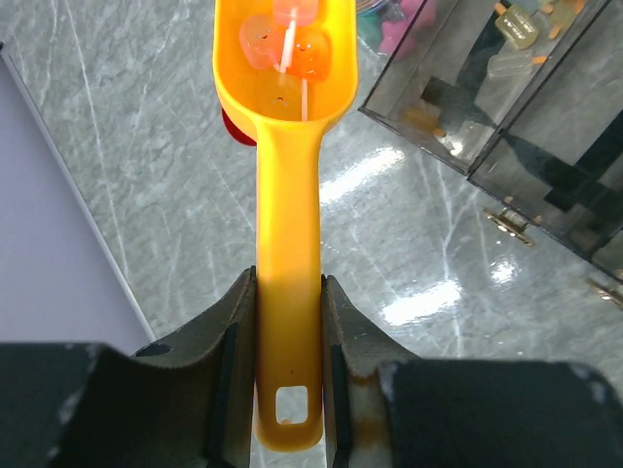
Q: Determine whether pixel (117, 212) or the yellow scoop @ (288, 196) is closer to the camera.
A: The yellow scoop @ (288, 196).
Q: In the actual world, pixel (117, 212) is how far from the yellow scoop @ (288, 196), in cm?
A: 37.3 centimetres.
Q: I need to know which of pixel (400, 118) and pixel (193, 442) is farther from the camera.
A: Pixel (400, 118).
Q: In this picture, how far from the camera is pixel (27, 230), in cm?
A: 44.2 centimetres.
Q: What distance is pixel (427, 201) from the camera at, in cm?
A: 30.0 centimetres.
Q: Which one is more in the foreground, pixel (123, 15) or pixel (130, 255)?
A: Pixel (123, 15).
